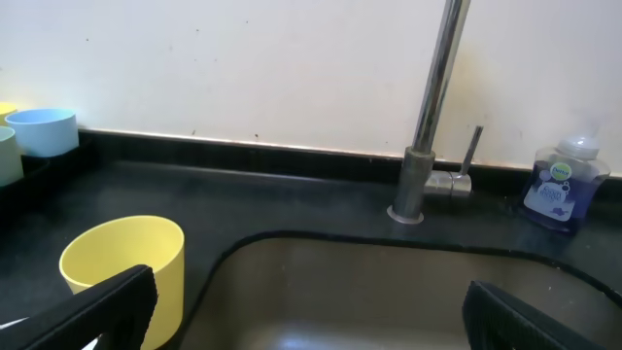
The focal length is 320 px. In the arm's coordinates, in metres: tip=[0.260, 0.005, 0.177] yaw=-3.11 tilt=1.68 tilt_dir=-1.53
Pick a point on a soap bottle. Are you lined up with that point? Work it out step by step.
Soap bottle: pixel (559, 190)
Spot straight below the gripper: below the picture
Offset right in the picture ≈ 0.289 m
Offset up in the picture ≈ 0.280 m
Picture right, in the arm's axes = (cos(yaw), sin(yaw)) = (cos(-3.11), sin(-3.11)) = (-1.000, -0.032)
Picture up, in the arm's axes = (-sin(yaw), cos(yaw)) = (0.032, -1.000)
Move = offset right × picture right + offset up × picture up = 0.289 × (-1.000, -0.032) + 0.280 × (0.032, -1.000) = (-0.280, -0.289) m
Goal = tip + move = (0.260, 0.005) + (-0.280, -0.289) = (-0.020, -0.284) m
Length of the move = √((-0.280)² + (-0.289)²) = 0.402 m
Lined up (within 0.02 m)? 0.402 ≥ 0.02, so no
